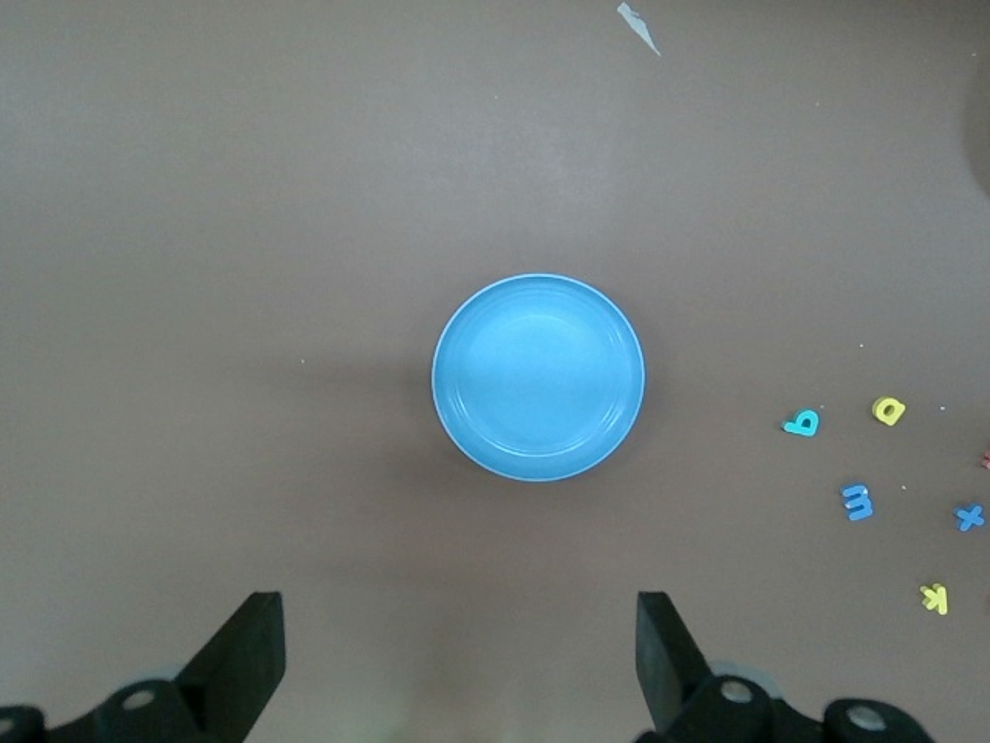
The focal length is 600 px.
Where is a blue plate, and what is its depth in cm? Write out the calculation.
Pixel: (535, 376)
Opposite edges: (432, 378), (645, 378)
Size in the image = 645 - 432 = 213 px
Actual size ≈ 19.8 cm
Depth = focal length · actual size / size in the image = 600 · 19.8 / 213 = 55.8 cm
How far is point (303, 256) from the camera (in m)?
0.555
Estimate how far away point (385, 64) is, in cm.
52.3
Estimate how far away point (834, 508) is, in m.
0.607
